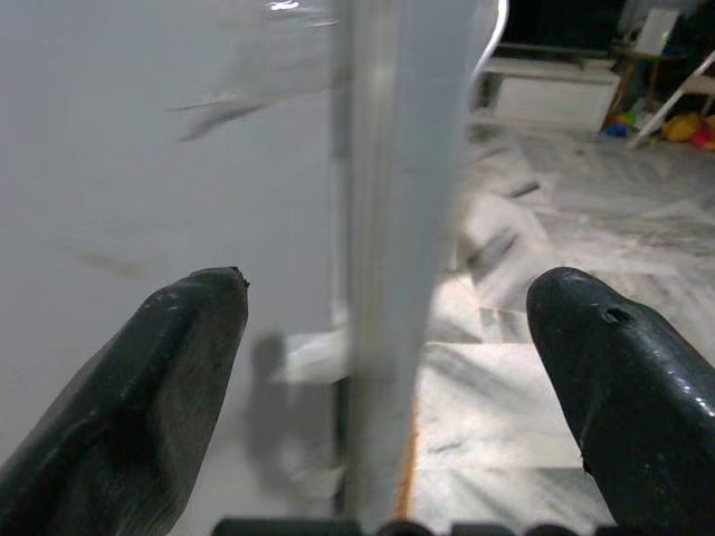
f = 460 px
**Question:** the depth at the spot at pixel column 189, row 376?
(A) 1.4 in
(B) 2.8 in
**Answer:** B

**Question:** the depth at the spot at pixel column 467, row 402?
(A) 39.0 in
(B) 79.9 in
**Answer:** A

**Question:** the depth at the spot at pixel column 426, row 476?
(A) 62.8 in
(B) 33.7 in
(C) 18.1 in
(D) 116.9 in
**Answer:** B

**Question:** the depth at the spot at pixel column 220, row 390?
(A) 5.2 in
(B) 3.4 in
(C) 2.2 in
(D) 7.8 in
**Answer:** B

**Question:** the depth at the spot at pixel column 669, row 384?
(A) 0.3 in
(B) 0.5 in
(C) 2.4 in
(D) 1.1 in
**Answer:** C

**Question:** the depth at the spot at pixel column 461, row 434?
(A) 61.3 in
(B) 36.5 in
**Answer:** B

